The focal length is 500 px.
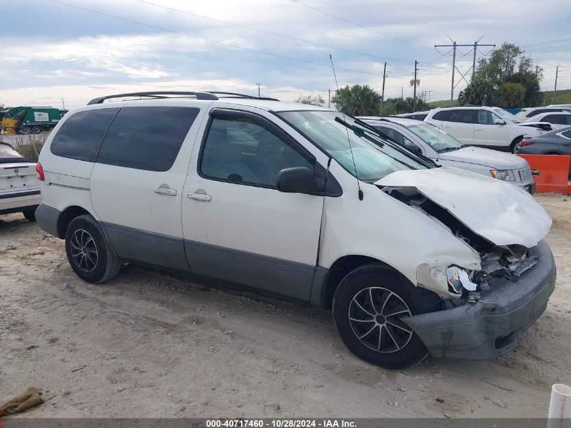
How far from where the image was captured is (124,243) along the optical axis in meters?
5.04

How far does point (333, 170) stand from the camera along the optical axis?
12.4ft

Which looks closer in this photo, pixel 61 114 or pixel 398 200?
pixel 398 200

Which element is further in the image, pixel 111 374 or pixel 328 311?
pixel 328 311

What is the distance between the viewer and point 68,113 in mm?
5747

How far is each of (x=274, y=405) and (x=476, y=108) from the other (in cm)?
1472

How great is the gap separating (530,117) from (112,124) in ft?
70.1

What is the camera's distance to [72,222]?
5.44 m

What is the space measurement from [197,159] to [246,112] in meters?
0.61

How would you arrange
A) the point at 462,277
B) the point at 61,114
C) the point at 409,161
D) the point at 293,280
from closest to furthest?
the point at 462,277, the point at 293,280, the point at 409,161, the point at 61,114

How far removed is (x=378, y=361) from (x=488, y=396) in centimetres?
75

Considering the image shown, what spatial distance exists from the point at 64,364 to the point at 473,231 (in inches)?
124

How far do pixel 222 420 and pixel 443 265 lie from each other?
172 centimetres

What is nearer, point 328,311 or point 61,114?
point 328,311

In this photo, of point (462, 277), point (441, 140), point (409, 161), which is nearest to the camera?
point (462, 277)

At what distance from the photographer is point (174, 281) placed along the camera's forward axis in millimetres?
5565

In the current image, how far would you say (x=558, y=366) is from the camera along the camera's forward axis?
3.70m

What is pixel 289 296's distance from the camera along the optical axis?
410cm

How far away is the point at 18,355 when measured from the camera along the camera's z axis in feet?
13.1

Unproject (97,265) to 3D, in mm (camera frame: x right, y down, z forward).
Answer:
(-2007, 548, 5356)

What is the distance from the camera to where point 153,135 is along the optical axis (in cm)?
480

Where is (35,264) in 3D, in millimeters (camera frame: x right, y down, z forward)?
(-3120, 632, 6252)

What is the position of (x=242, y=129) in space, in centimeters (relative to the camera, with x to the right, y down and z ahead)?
(-37, -73, 430)
